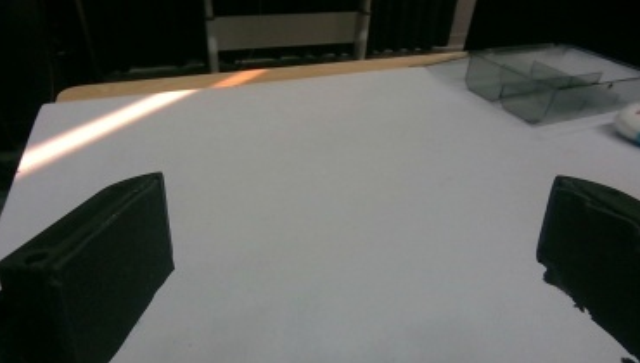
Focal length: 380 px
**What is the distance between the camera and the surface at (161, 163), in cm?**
31.1 cm

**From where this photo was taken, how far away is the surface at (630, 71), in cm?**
46.3 cm

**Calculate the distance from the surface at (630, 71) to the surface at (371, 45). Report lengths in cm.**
167.3 cm

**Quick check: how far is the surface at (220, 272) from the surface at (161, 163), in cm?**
13.3 cm

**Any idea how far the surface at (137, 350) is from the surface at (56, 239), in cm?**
14.8 cm

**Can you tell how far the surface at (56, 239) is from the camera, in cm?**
6.2 cm

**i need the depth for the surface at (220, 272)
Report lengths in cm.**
22.4 cm

